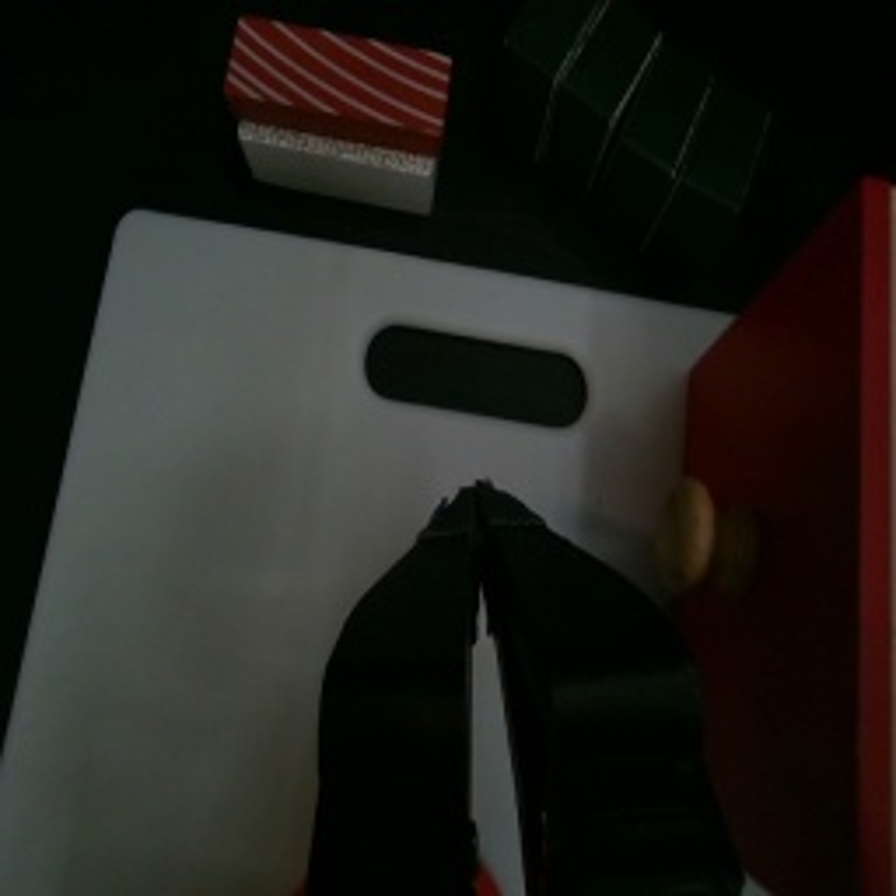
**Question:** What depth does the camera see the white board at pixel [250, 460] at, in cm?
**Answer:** about 20 centimeters

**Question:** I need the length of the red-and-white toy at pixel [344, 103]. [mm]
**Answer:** about 81 millimeters

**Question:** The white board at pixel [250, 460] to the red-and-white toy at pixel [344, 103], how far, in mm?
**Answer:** about 105 millimeters

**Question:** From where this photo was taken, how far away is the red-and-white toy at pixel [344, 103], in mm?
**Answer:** about 203 millimeters

